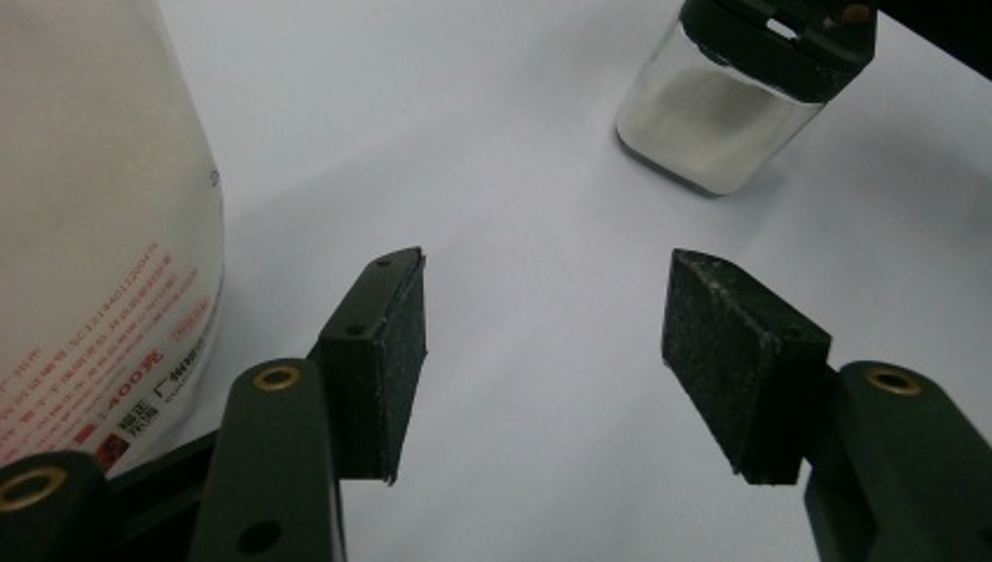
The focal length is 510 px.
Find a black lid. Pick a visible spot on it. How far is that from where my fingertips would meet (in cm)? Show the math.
Where the fingertips would meet: at (542, 310), depth ≈ 11.2 cm
Black lid: at (810, 64), depth ≈ 18.9 cm
Ahead = object depth − fingertip depth = 18.9 − 11.2 = 7.7 cm
Right of the fingertips ≈ 10.9 cm
Down from the fingertips ≈ -8.8 cm
Distance = √(ahead² + right² + down²) = √(7.7² + 10.9² + (-8.8)²) = 16.0 cm
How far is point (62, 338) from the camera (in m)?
0.091
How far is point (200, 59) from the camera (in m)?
0.222
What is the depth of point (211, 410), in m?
0.155
